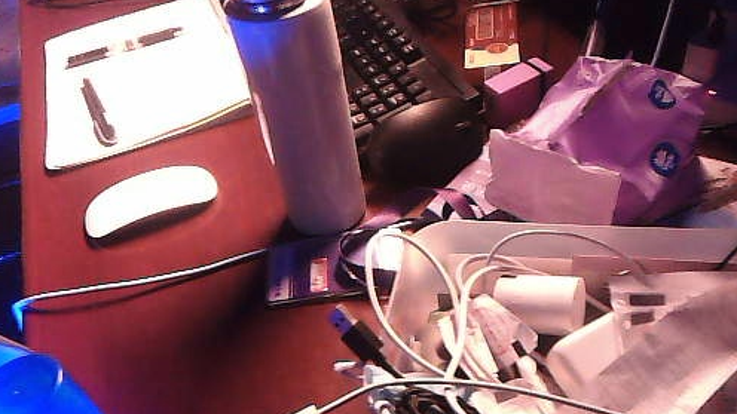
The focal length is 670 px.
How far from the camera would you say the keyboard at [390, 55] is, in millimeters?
about 640 millimeters

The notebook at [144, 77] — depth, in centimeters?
about 73.9 centimeters

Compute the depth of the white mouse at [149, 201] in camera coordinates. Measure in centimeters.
about 58.1 centimeters

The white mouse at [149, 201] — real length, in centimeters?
about 11.7 centimeters

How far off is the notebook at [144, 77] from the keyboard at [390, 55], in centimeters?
about 28.2 centimeters

